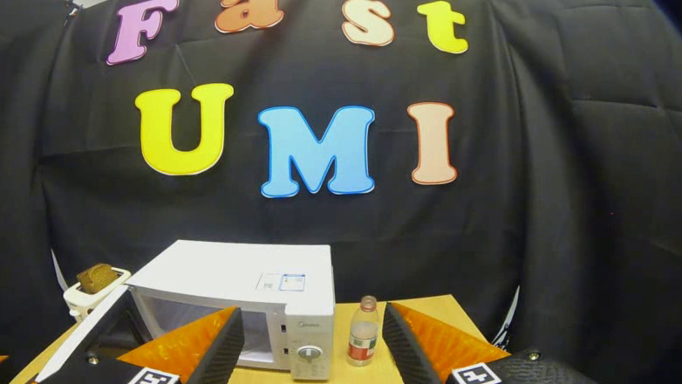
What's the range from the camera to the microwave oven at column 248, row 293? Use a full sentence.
The microwave oven at column 248, row 293 is at a depth of 43.2 cm.
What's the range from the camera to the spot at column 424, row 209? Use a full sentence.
The spot at column 424, row 209 is at a depth of 88.4 cm.
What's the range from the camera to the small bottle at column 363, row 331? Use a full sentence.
The small bottle at column 363, row 331 is at a depth of 48.5 cm.
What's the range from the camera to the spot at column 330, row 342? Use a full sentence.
The spot at column 330, row 342 is at a depth of 41.8 cm.
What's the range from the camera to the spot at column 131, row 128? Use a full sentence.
The spot at column 131, row 128 is at a depth of 67.3 cm.
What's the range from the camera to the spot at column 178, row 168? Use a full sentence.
The spot at column 178, row 168 is at a depth of 72.9 cm.
